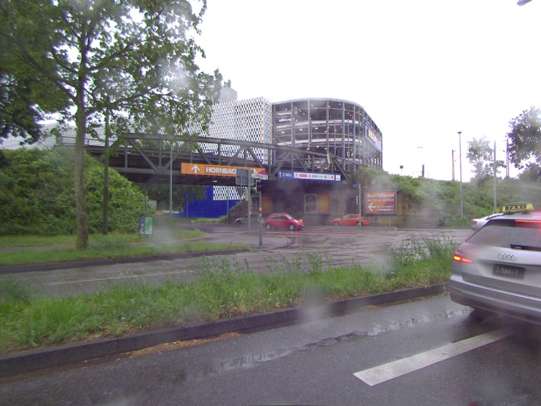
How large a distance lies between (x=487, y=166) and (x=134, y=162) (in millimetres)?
45247

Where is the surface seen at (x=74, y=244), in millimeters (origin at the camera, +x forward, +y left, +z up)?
(11822, 6723, -1359)

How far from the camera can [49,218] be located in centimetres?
2019

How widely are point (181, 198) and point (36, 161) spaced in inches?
1790

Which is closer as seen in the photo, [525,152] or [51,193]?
[51,193]

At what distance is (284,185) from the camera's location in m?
47.5

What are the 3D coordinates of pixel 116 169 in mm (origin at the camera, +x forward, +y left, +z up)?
(30334, 13594, 2862)

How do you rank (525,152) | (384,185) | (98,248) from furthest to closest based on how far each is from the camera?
1. (525,152)
2. (384,185)
3. (98,248)

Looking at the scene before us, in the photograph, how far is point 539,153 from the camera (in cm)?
4820

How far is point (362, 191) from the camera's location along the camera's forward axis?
40.7 metres

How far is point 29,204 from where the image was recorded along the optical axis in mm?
21251

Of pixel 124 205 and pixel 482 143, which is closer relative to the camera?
pixel 124 205

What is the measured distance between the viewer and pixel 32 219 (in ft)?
68.1

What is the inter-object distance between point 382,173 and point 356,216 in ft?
29.7

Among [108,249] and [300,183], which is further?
[300,183]

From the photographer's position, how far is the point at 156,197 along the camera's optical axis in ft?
211

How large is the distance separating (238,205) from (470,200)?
1249 inches

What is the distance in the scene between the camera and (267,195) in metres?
47.0

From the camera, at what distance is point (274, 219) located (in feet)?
100

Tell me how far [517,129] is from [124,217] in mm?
59905

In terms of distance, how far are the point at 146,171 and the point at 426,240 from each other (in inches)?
1255

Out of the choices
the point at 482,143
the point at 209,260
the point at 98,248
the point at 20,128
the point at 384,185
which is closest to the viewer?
the point at 98,248

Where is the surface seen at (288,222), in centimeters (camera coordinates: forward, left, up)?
(2997, -169, -173)
